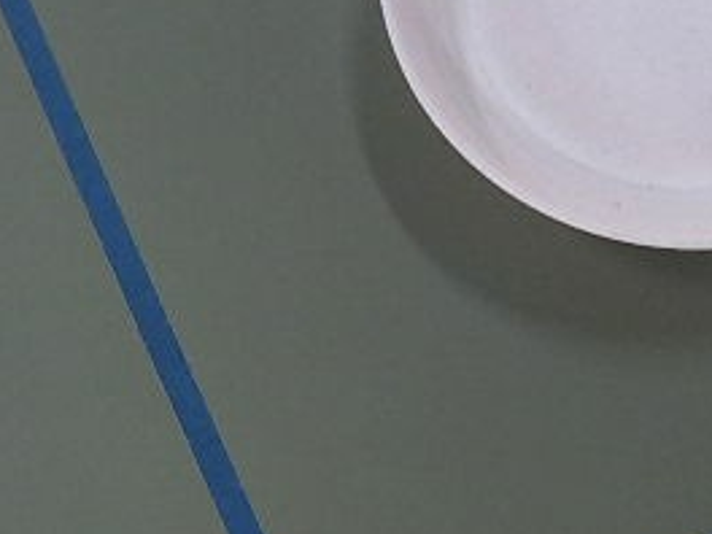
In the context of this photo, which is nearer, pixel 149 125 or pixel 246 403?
pixel 246 403

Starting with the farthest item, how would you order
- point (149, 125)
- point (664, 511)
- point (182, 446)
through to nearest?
1. point (149, 125)
2. point (182, 446)
3. point (664, 511)

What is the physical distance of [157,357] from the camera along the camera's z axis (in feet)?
1.369

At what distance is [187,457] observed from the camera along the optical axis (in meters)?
0.408

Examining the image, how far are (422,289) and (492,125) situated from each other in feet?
0.190

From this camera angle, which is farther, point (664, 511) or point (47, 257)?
point (47, 257)

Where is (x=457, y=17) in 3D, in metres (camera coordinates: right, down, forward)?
(0.034, -0.082, 0.422)

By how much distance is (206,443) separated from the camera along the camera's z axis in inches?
16.05

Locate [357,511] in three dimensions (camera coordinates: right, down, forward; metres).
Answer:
(0.000, 0.078, 0.396)

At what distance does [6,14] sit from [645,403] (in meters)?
0.257

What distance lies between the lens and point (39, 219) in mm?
435

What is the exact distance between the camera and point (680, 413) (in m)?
0.390

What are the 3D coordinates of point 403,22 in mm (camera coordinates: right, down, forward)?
(16, -77, 411)

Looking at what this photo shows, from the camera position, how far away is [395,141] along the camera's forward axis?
0.426 m

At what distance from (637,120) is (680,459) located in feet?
0.369

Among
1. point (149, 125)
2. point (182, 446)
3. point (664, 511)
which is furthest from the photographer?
point (149, 125)

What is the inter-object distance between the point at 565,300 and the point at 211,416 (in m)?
0.121

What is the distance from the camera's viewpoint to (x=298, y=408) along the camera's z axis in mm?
407

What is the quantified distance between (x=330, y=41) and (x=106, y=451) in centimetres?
15.7

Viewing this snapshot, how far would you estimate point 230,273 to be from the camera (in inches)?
16.60

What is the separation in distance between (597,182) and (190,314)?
0.140m

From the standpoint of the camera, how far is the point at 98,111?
443mm

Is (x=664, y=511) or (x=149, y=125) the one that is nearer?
(x=664, y=511)
